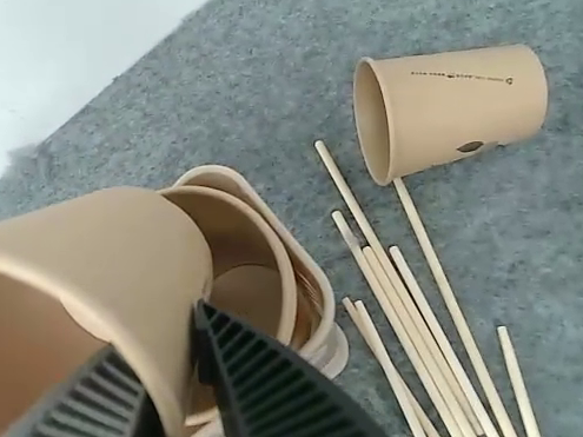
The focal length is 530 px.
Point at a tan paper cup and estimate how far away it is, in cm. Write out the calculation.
Pixel: (429, 111)
Edge pixels: (447, 53), (456, 159)
Apparent size = sqrt((456 - 447)^2 + (159 - 53)^2) = 106 px
Actual size ≈ 5.7 cm
Distance = focal length * actual size / apparent size = 530 * 5.7 / 106 = 28.5 cm
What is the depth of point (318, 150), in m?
0.350
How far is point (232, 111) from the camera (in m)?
0.378
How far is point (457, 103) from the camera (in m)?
0.278
